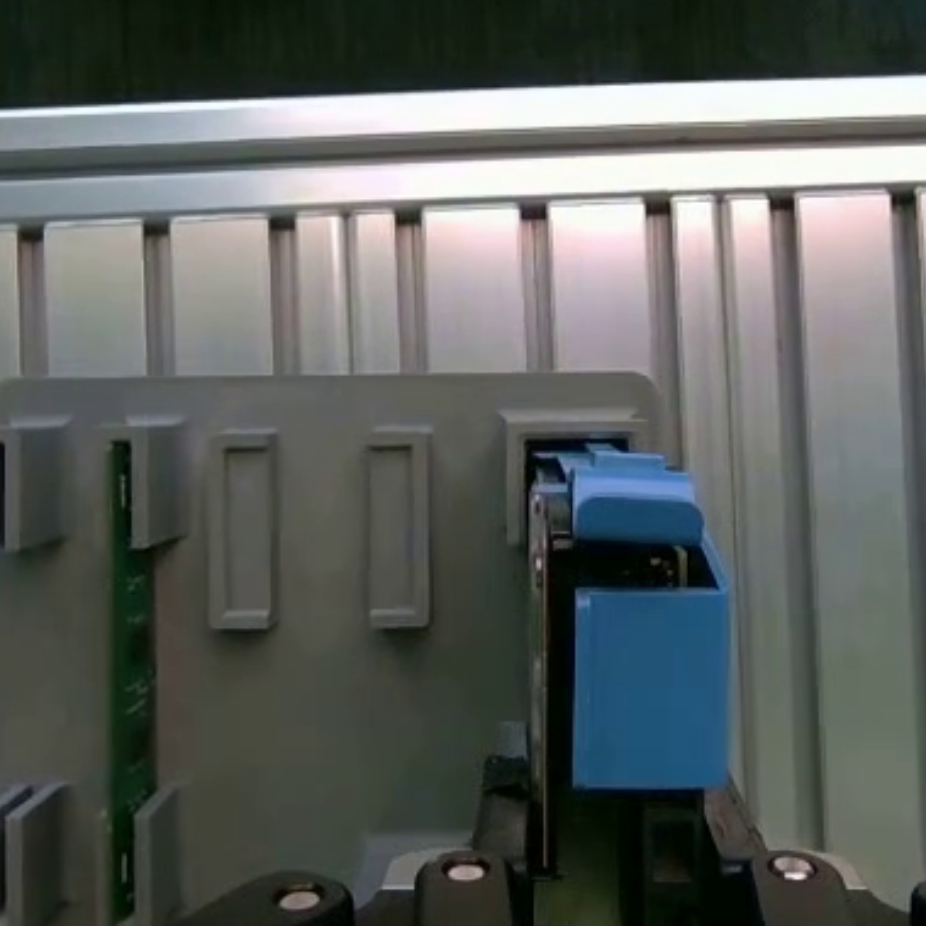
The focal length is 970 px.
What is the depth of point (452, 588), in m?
0.29
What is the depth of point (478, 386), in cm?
29.4
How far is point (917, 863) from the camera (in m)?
0.30
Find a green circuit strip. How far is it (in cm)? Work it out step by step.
Location: (130, 739)
Edges: (131, 447), (131, 915)
Size in the image = 915 − 447 = 468 px
True size ≈ 13.3 cm
Depth = focal length × true size ÷ size in the image = 970 × 13.3 ÷ 468 = 27.6 cm
